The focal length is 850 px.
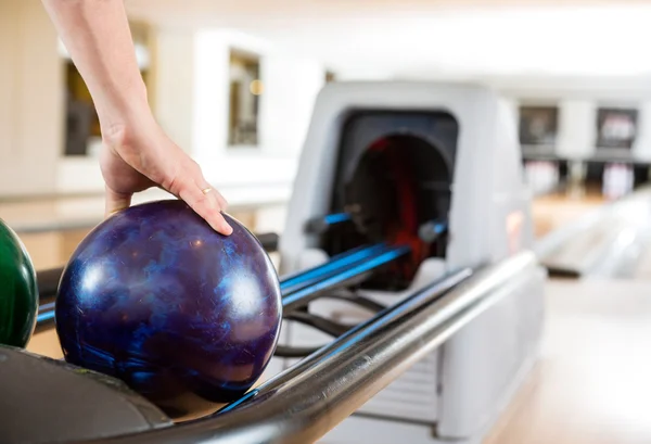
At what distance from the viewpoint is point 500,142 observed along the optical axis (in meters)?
2.27

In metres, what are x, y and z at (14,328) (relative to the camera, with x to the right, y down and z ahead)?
(-0.38, 0.13, 1.05)

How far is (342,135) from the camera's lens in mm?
2352

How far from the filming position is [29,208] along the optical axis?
7414 millimetres

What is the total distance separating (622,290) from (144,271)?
149 inches

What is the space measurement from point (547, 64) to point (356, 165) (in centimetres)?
1437

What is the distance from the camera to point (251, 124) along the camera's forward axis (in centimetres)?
1561

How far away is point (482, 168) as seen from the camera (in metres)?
2.10

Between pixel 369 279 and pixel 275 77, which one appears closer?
pixel 369 279

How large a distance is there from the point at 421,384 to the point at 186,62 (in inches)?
440

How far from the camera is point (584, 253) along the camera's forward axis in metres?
6.23

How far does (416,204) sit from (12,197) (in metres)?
6.86

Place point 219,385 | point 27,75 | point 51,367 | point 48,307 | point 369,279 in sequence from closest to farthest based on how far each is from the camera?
point 51,367 < point 219,385 < point 48,307 < point 369,279 < point 27,75

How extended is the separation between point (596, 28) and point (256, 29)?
15.6 ft

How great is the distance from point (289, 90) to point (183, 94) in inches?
127

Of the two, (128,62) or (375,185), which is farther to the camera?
(375,185)

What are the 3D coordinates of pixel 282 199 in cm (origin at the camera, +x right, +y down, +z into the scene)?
(-51, -27, 1009)

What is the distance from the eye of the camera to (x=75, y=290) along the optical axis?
100 centimetres

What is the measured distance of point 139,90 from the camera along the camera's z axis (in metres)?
1.04

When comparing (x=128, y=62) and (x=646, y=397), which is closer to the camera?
(x=128, y=62)

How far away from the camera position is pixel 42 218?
6473mm

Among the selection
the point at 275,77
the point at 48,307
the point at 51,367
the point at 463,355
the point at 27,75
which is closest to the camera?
the point at 51,367

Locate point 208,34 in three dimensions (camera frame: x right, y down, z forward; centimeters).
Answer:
(-175, -281, 1279)
